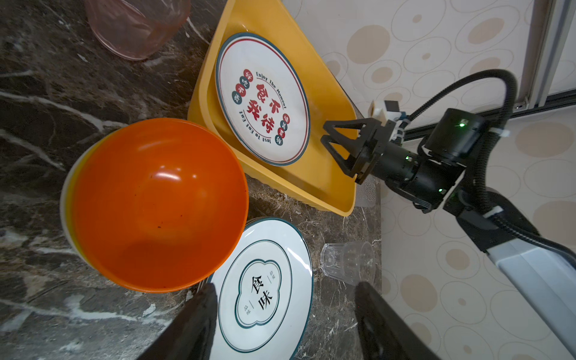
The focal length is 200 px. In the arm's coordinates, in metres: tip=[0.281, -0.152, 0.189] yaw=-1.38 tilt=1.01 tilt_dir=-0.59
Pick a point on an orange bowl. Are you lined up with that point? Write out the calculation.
Orange bowl: at (154, 203)
Going straight down, the gripper lands at: (193, 268)
Offset right in the picture: about -0.018 m
Offset up in the picture: about 0.047 m
Picture right, in the arm's axes = (cos(yaw), sin(yaw)) = (cos(-1.38), sin(-1.38)) = (0.190, -0.982)
Picture up, in the arm's axes = (-sin(yaw), cos(yaw)) = (0.982, 0.190)
Move = offset right * picture right + offset up * picture up = -0.018 * (0.190, -0.982) + 0.047 * (0.982, 0.190) = (0.043, 0.027) m
Target = tip + move = (0.281, -0.152) + (0.043, 0.027) = (0.324, -0.125) m
Distance to move = sqrt(0.043^2 + 0.027^2) = 0.051 m
Lined up (within 0.02 m)? 0.051 >= 0.02, so no
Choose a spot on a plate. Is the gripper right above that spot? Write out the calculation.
Plate: at (259, 85)
Going straight down, the gripper lands at: (193, 268)
Offset right in the picture: about 0.117 m
Offset up in the picture: about 0.233 m
Picture right, in the arm's axes = (cos(yaw), sin(yaw)) = (cos(-1.38), sin(-1.38)) = (0.190, -0.982)
Picture up, in the arm's axes = (-sin(yaw), cos(yaw)) = (0.982, 0.190)
Move = offset right * picture right + offset up * picture up = 0.117 * (0.190, -0.982) + 0.233 * (0.982, 0.190) = (0.251, -0.071) m
Target = tip + move = (0.281, -0.152) + (0.251, -0.071) = (0.532, -0.223) m
Distance to move = sqrt(0.251^2 + (-0.071)^2) = 0.261 m
Lined up (within 0.02 m)? 0.261 >= 0.02, so no
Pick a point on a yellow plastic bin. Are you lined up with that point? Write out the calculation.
Yellow plastic bin: at (313, 180)
Going straight down, the gripper lands at: (193, 268)
Offset right in the picture: about 0.285 m
Offset up in the picture: about 0.112 m
Picture right, in the arm's axes = (cos(yaw), sin(yaw)) = (cos(-1.38), sin(-1.38)) = (0.190, -0.982)
Picture up, in the arm's axes = (-sin(yaw), cos(yaw)) = (0.982, 0.190)
Move = offset right * picture right + offset up * picture up = 0.285 * (0.190, -0.982) + 0.112 * (0.982, 0.190) = (0.164, -0.259) m
Target = tip + move = (0.281, -0.152) + (0.164, -0.259) = (0.445, -0.411) m
Distance to move = sqrt(0.164^2 + (-0.259)^2) = 0.307 m
Lined up (within 0.02 m)? 0.307 >= 0.02, so no
